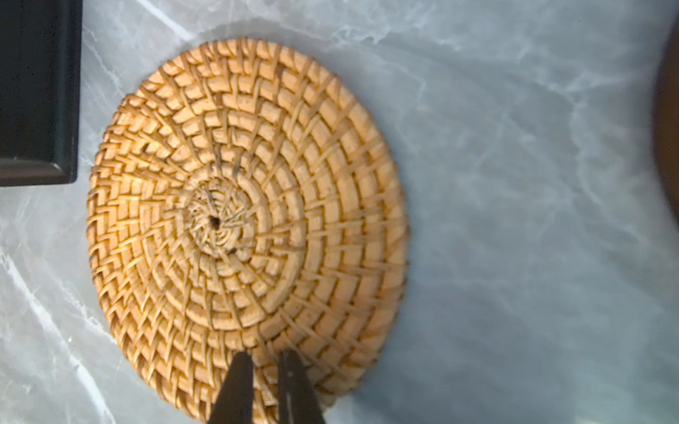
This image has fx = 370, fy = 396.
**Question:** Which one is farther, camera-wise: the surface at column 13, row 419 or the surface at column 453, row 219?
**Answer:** the surface at column 13, row 419

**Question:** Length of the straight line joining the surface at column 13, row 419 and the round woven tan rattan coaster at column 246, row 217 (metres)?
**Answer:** 0.141 m

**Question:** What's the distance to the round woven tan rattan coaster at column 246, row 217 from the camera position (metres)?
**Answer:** 0.101 m

